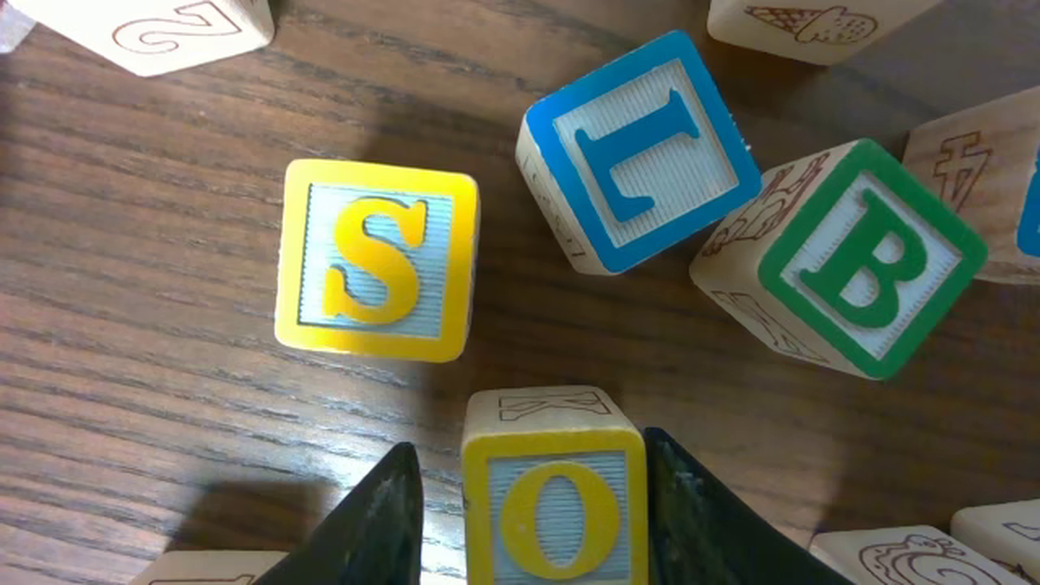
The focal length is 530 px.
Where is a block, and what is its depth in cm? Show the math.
Location: (634, 160)
Endpoints: (590, 75), (678, 241)
Span in pixels = sqrt((678 - 590)**2 + (241 - 75)**2) = 188 px
True span ~ 3.0 cm
Depth = focal length * true span / span in pixels = 530 * 3.0 / 188 = 8.5 cm
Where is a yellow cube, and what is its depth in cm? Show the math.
Location: (554, 452)
Endpoints: (463, 485), (645, 485)
Span in pixels = 645 - 463 = 182 px
True span ~ 2.9 cm
Depth = focal length * true span / span in pixels = 530 * 2.9 / 182 = 8.4 cm
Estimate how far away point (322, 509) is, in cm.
11.3
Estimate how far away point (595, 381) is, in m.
0.115
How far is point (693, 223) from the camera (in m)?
0.085
